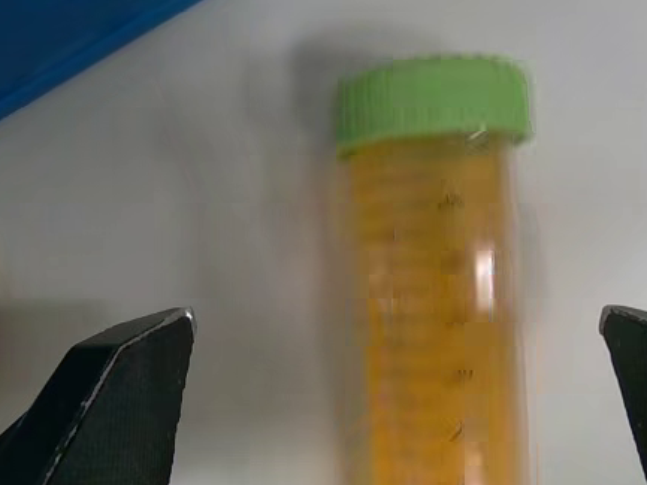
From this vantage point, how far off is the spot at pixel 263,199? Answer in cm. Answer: 12.4 cm
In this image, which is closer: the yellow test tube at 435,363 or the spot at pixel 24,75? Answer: the yellow test tube at 435,363
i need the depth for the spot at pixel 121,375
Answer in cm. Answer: 7.4 cm
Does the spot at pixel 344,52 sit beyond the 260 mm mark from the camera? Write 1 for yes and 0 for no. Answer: 0
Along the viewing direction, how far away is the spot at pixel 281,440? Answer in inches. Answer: 4.7 in
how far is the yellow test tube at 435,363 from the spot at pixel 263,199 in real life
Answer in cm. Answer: 4.9 cm
